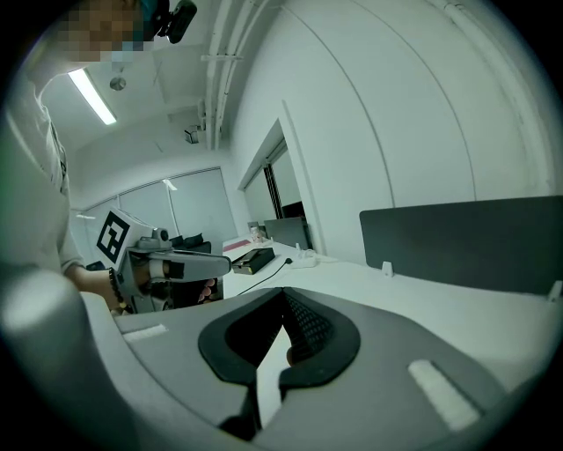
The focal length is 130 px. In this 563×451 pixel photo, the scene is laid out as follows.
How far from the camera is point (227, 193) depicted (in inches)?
105.88

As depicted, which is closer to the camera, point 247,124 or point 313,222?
point 313,222

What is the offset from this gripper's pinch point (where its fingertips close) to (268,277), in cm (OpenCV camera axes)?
(-6.4, 23.7, 57.5)

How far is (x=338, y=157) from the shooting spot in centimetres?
58.9

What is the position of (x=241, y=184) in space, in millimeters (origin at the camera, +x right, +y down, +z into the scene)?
(-792, -772, 2484)

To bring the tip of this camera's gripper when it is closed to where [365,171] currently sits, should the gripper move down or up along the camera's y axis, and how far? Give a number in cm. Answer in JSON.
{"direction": "up", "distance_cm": 27.9}

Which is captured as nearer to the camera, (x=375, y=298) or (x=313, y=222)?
(x=375, y=298)

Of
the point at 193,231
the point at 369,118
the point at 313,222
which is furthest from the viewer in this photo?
the point at 193,231

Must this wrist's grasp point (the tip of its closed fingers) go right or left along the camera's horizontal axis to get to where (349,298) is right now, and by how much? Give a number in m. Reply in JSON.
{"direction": "right", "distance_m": 0.235}

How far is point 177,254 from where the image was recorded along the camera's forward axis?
0.523ft

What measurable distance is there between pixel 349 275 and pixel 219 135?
2.974m

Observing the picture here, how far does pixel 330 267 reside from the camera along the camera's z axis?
0.622m

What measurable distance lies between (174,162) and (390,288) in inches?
138.87

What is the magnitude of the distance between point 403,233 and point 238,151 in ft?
7.842

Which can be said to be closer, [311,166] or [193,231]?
[311,166]

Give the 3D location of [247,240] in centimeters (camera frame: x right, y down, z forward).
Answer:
(-54.0, 25.4, 204.5)

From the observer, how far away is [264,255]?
896 millimetres

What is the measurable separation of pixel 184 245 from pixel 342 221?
80.94 inches

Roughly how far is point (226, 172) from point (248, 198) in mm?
803

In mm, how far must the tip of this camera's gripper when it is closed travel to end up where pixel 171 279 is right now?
134

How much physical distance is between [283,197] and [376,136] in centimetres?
118.7

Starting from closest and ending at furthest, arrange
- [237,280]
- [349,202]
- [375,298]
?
[375,298] → [349,202] → [237,280]

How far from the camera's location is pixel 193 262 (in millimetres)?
146

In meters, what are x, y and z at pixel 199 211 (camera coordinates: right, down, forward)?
(-1.681, -0.245, 2.444)

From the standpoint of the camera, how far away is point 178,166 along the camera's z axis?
2227 mm

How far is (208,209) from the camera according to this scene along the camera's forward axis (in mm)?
2524

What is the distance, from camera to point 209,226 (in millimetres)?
2526
